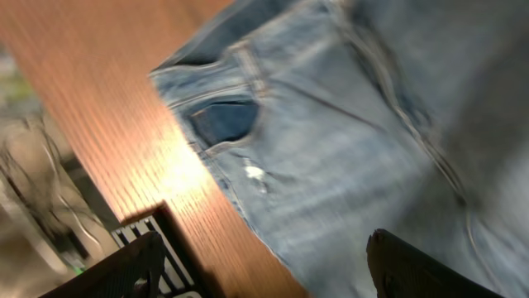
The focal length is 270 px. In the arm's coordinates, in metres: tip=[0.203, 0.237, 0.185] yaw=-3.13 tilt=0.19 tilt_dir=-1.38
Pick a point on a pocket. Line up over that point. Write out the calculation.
Pocket: at (223, 120)
Where the gripper would land: (272, 130)
Offset right in the image ~ -0.053 m
Offset up in the image ~ 0.011 m
Image right, in the arm's axes = (cos(yaw), sin(yaw)) = (cos(-3.13), sin(-3.13)) = (-1.000, -0.012)
Image up, in the arm's axes = (-sin(yaw), cos(yaw)) = (0.012, -1.000)
Move = offset right * image right + offset up * image up = -0.053 * (-1.000, -0.012) + 0.011 * (0.012, -1.000) = (0.053, -0.010) m
New position = tip + move = (0.203, 0.237) + (0.053, -0.010) = (0.256, 0.227) m
Distance to move = sqrt(0.053**2 + (-0.010)**2) = 0.054 m
Lined up to begin with (within 0.02 m)? 0.054 >= 0.02, so no
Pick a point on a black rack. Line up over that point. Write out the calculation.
Black rack: at (169, 247)
Where the gripper would land: (272, 130)
Offset right in the image ~ -0.121 m
Offset up in the image ~ -0.141 m
Image right, in the arm's axes = (cos(yaw), sin(yaw)) = (cos(-3.13), sin(-3.13)) = (-1.000, -0.012)
Image up, in the arm's axes = (-sin(yaw), cos(yaw)) = (0.012, -1.000)
Move = offset right * image right + offset up * image up = -0.121 * (-1.000, -0.012) + (-0.141) * (0.012, -1.000) = (0.119, 0.142) m
New position = tip + move = (0.203, 0.237) + (0.119, 0.142) = (0.322, 0.379) m
Distance to move = sqrt(0.119**2 + 0.142**2) = 0.185 m
Lined up to begin with (within 0.02 m)? 0.185 >= 0.02, so no
